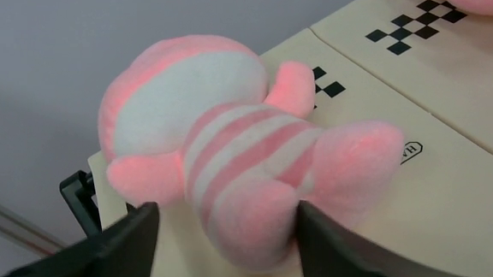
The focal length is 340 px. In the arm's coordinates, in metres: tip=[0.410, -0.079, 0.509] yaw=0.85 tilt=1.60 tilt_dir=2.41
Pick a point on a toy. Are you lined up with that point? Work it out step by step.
Toy: pixel (195, 127)
Going straight down, the gripper lands at: (225, 210)
Offset right in the image ≈ -0.013 m
Offset up in the image ≈ 0.048 m
Image right, in the arm's axes = (cos(yaw), sin(yaw)) = (cos(0.85), sin(0.85)) = (0.660, 0.751)
Image up, in the arm's axes = (-sin(yaw), cos(yaw)) = (-0.751, 0.660)
Move = offset right * image right + offset up * image up = -0.013 * (0.660, 0.751) + 0.048 * (-0.751, 0.660) = (-0.045, 0.022) m
New position = tip + move = (0.410, -0.079) + (-0.045, 0.022) = (0.365, -0.057) m
Distance to move = sqrt((-0.045)^2 + 0.022^2) = 0.050 m
Lined up (within 0.02 m)? 0.050 >= 0.02, so no
